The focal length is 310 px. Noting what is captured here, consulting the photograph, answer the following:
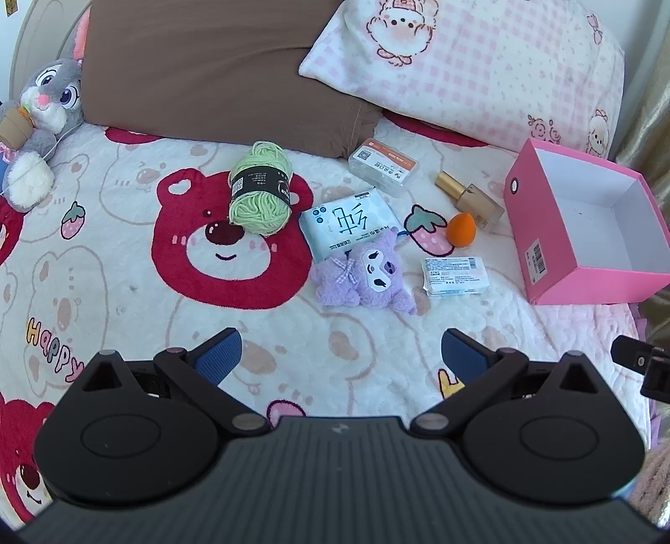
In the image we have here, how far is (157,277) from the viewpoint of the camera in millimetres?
360

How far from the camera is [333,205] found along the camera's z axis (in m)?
0.400

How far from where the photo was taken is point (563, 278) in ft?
0.931

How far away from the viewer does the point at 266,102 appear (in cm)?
42.7

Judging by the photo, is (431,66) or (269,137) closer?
(431,66)

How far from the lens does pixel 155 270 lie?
1.198 ft

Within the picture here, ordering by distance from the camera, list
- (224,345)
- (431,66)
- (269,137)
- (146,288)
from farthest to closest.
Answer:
(269,137)
(431,66)
(146,288)
(224,345)

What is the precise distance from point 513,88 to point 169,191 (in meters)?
0.598

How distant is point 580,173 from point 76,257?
2.690ft

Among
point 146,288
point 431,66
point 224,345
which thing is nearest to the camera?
point 224,345

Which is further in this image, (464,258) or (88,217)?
(88,217)

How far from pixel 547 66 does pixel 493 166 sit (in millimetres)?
239

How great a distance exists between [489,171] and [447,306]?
0.858 feet

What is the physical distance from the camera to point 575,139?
0.443 meters

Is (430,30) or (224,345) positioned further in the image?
(430,30)

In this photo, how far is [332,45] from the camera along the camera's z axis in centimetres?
39.0

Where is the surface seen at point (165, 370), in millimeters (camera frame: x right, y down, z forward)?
(-51, 33, 77)

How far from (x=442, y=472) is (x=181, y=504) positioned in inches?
1.82

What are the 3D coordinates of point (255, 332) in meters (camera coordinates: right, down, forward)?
(-0.092, 0.083, 0.334)

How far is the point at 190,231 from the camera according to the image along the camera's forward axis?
0.395 m

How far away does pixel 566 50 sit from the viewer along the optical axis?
370 millimetres

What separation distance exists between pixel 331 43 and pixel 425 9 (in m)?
0.153

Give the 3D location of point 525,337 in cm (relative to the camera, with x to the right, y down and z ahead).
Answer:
(23.5, 9.9, 33.3)
